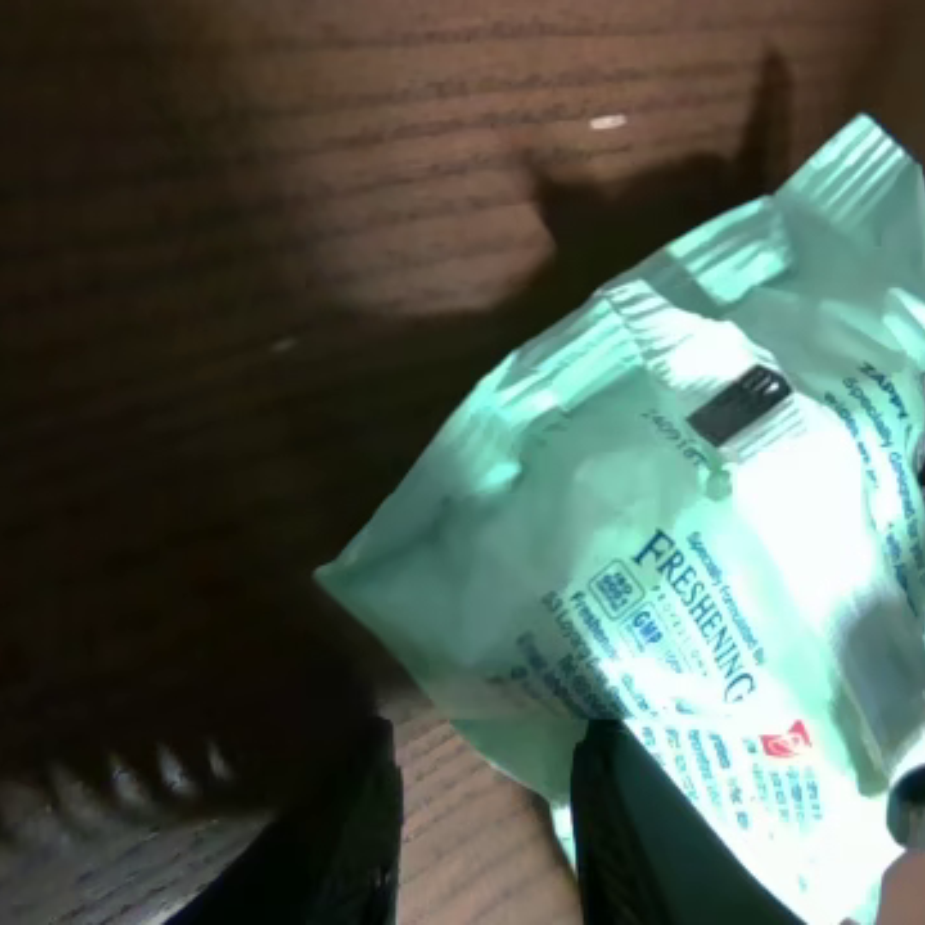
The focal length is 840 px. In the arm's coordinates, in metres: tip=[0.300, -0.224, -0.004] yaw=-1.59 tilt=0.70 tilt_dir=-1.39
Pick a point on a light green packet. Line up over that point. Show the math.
Light green packet: at (638, 563)
Where the gripper would land: (468, 759)
Gap right in the image ≈ 0.009 m
Gap up in the image ≈ 0.027 m
Image right, in the arm's axes = (cos(yaw), sin(yaw)) = (cos(-1.59), sin(-1.59)) = (-0.019, -1.000)
Image up, in the arm's axes = (-sin(yaw), cos(yaw)) = (1.000, -0.019)
Move = gap right × image right + gap up × image up = 0.009 × (-0.019, -1.000) + 0.027 × (1.000, -0.019) = (0.027, -0.010) m
Target = tip + move = (0.300, -0.224) + (0.027, -0.010) = (0.327, -0.234) m
Length of the move = √(0.027² + (-0.010)²) = 0.029 m
Already lined up (within 0.02 m)? 0.029 ≥ 0.02, so no
